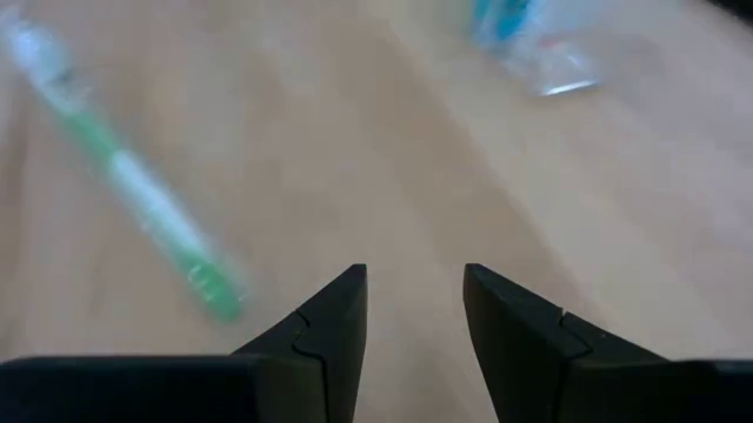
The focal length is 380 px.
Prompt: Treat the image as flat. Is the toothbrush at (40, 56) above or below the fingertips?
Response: above

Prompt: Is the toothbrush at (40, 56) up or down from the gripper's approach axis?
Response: up

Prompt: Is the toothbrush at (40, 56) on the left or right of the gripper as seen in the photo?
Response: left

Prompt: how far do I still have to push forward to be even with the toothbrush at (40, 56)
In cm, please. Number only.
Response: 11.2

